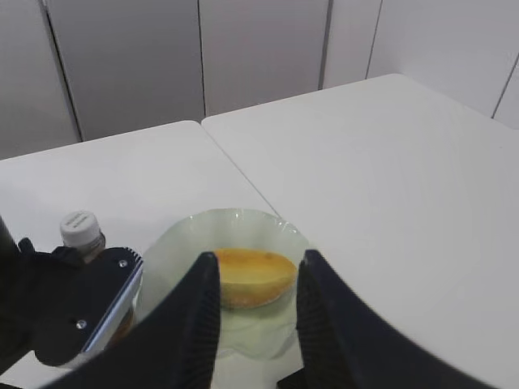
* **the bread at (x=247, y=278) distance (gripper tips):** 348 millimeters
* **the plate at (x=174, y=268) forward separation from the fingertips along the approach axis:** 317 millimeters
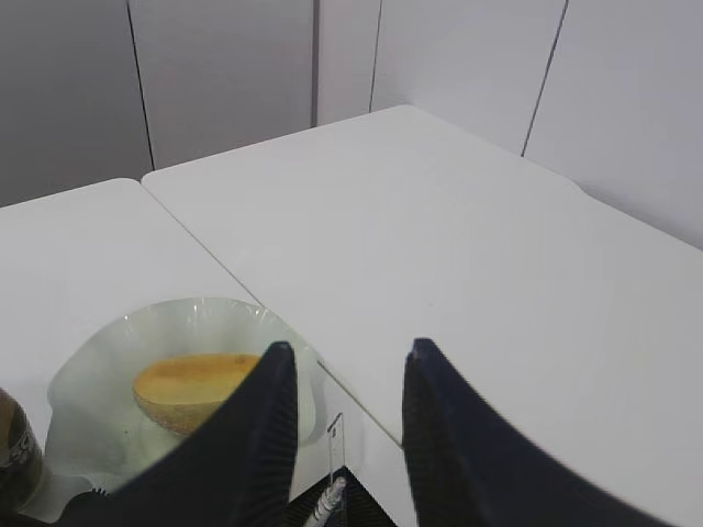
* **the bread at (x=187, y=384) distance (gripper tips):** 364 millimeters
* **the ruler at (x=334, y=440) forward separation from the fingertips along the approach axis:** 271 millimeters
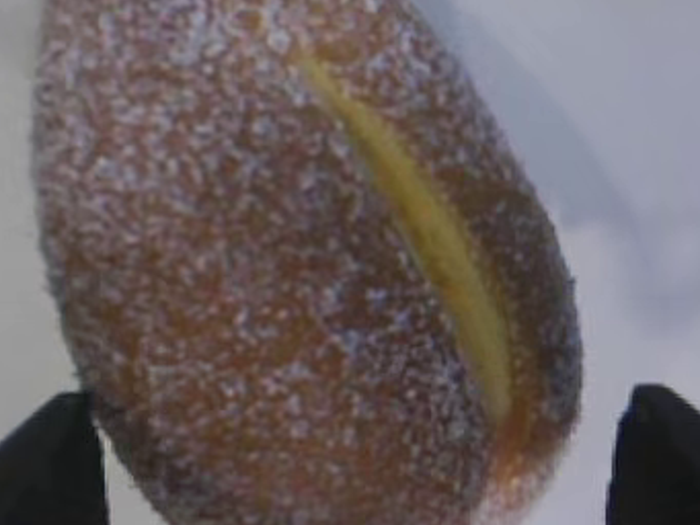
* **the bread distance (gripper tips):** 25 millimeters
